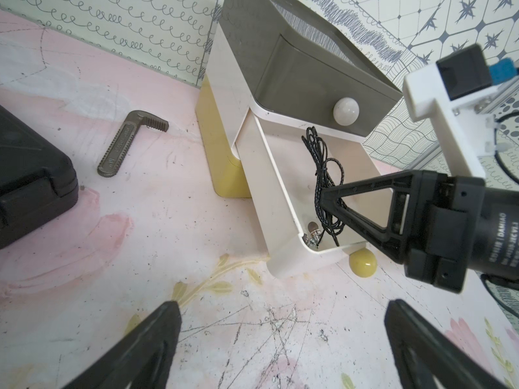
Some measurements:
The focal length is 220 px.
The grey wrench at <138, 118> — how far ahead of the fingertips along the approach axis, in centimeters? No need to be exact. 26
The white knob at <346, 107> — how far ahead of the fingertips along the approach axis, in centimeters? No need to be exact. 19
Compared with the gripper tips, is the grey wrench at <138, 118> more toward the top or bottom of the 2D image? top
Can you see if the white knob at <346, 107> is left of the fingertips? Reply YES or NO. NO
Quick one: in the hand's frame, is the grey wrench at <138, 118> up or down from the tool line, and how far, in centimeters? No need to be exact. 3 up
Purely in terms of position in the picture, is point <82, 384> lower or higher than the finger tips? lower
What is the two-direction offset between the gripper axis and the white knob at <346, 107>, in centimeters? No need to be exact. 7 right; 5 up
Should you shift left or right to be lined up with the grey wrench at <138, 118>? left
